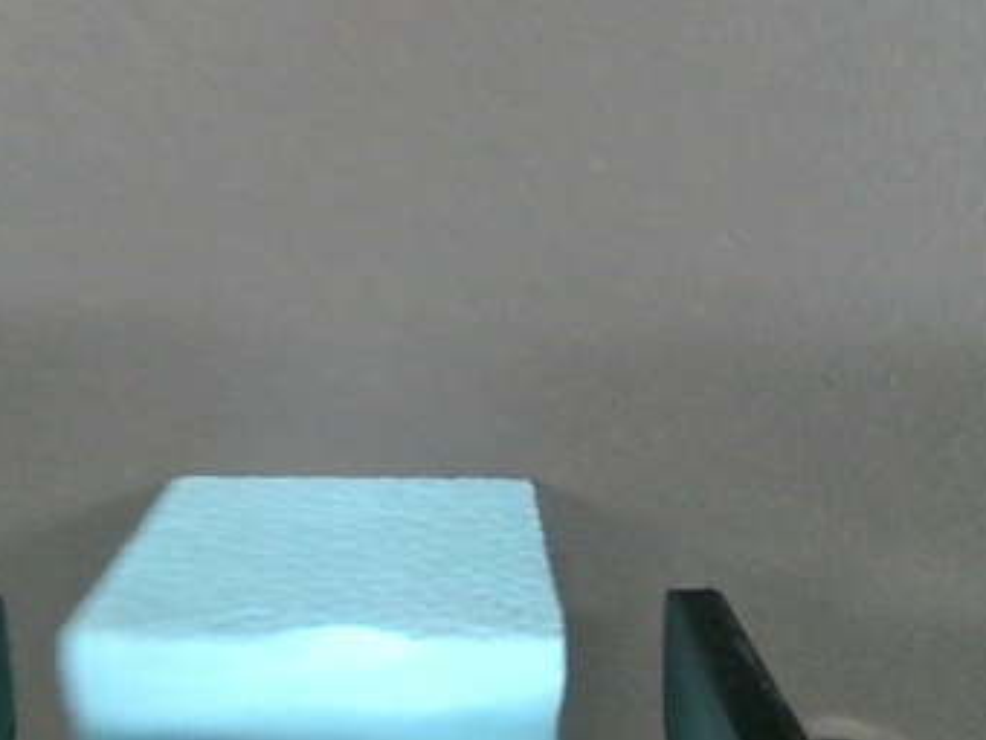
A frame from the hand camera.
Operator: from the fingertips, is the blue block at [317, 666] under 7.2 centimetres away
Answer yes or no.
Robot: Yes
